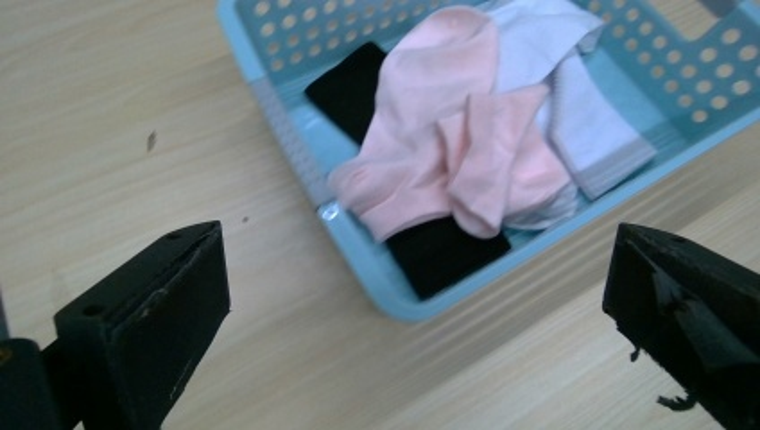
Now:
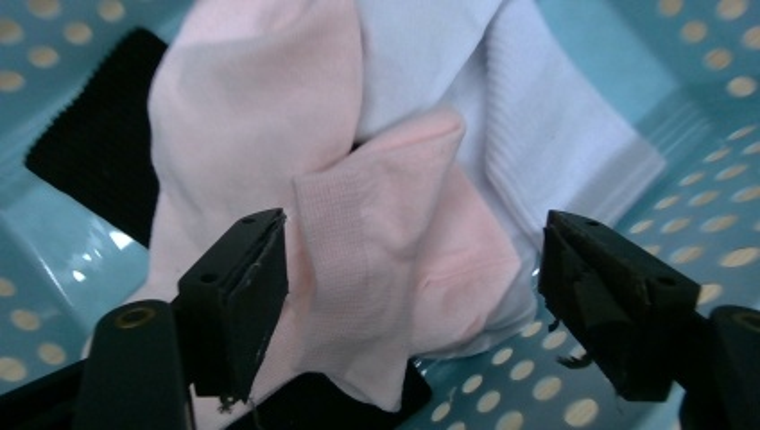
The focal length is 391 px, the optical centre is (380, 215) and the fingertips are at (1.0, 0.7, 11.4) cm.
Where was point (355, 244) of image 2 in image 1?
[489, 135]
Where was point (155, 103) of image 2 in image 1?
[384, 69]
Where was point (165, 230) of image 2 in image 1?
[375, 129]
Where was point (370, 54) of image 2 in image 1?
[499, 62]
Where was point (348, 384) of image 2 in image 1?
[472, 212]
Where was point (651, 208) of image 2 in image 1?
[647, 172]
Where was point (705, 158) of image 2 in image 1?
[680, 154]
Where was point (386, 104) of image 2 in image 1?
[504, 85]
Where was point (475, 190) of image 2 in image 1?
[545, 145]
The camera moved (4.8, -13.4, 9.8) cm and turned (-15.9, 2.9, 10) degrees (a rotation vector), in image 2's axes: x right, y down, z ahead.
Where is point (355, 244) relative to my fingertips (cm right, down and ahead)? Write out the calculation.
Same point in image 1: (489, 135)
Lens distortion: small
Without the rotation = (489, 135) rotated by (15.9, -2.9, -10) degrees = (452, -5)
Shift in y = -5 - 244 = -249 px
Pixels from centre = -5 - 215 = -220 px
Depth = (focal length * move down - pixels from centre * move ahead) / shift = (391 * (-13.4) - (-220) * 9.8) / (-249) = (-5239.4 - (-2156)) / (-249) = -3083.4 / (-249) = 12.4 cm
Right of the camera = (x - centre x) * depth / focal length = (355 - 380) * 12.4 / 391 = -0.8 cm
Down from the camera = (y - centre y) * depth / focal length = (244 - 215) * 12.4 / 391 = 0.9 cm
From the fingertips = (right, down, depth) - fingertips = (-0.8, 0.9, 12.4) - (1.0, 0.7, 11.4) = (-1.8, 0.2, 1.0) cm
Would closing now pinch that exact spot? maybe
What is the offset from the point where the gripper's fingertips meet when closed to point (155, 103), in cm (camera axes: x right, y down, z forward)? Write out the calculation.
Same point in image 1: (384, 69)
Lens distortion: small
Without the rotation = (384, 69) rotated by (15.9, -2.9, -10) degrees = (323, -69)
Shift in y = -69 - 103 = -172 px
Pixels from centre = -69 - 215 = -284 px
Depth = (focal length * move down - pixels from centre * move ahead) / shift = (391 * (-13.4) - (-284) * 9.8) / (-172) = (-5239.4 - (-2783.2)) / (-172) = -2456.2 / (-172) = 14.3 cm
Right of the camera = (x - centre x) * depth / focal length = (155 - 380) * 14.3 / 391 = -8.2 cm
Down from the camera = (y - centre y) * depth / focal length = (103 - 215) * 14.3 / 391 = -4.1 cm
From the fingertips = (right, down, depth) - fingertips = (-8.2, -4.1, 14.3) - (1.0, 0.7, 11.4) = (-9.2, -4.8, 2.9) cm
Would closing now pinch that exact spot? no
